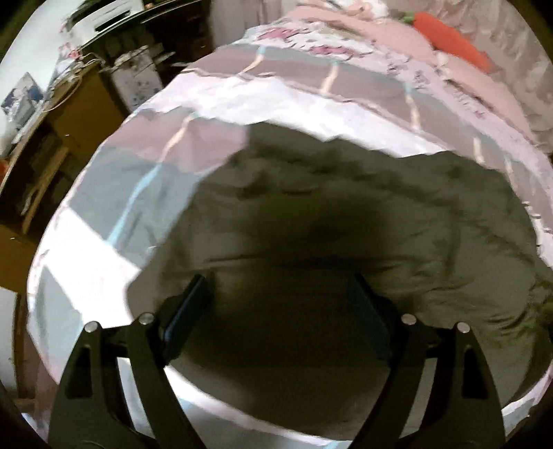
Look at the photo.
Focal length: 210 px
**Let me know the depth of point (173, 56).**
~110.1 cm

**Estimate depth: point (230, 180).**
~14.1 cm

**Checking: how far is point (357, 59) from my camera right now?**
~43.5 cm

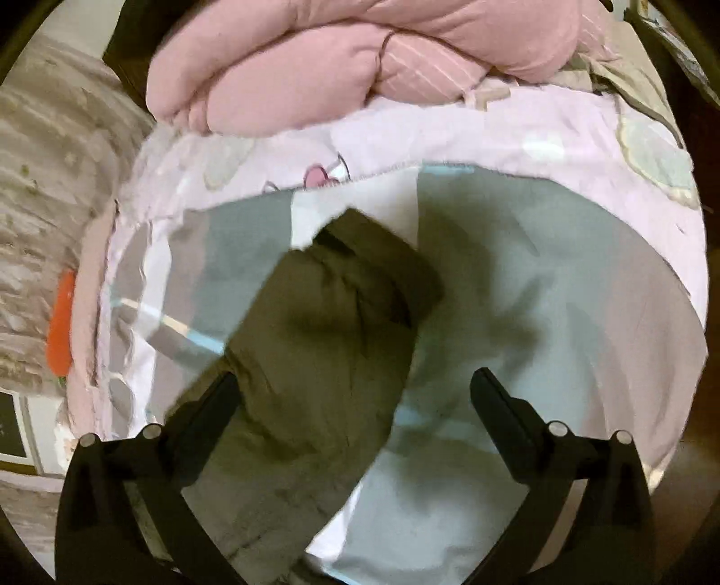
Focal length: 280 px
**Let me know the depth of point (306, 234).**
~26.7 cm

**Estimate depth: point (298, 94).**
~26.2 cm

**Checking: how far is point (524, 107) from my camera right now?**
~18.9 cm

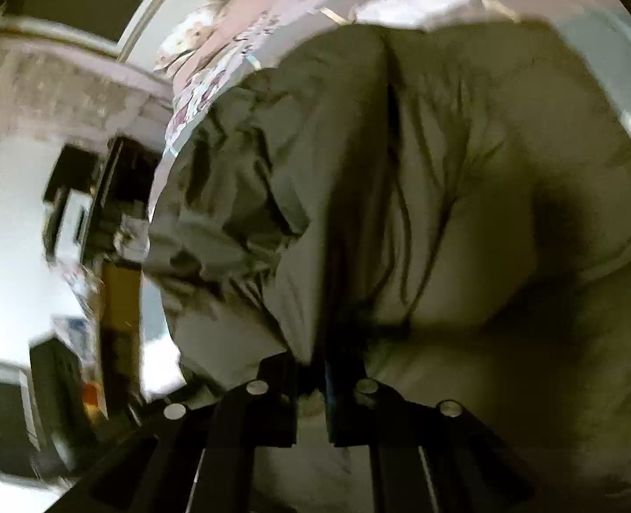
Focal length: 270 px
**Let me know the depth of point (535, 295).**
~13.6 cm

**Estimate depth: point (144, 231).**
~142.8 cm

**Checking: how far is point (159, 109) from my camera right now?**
~123.9 cm

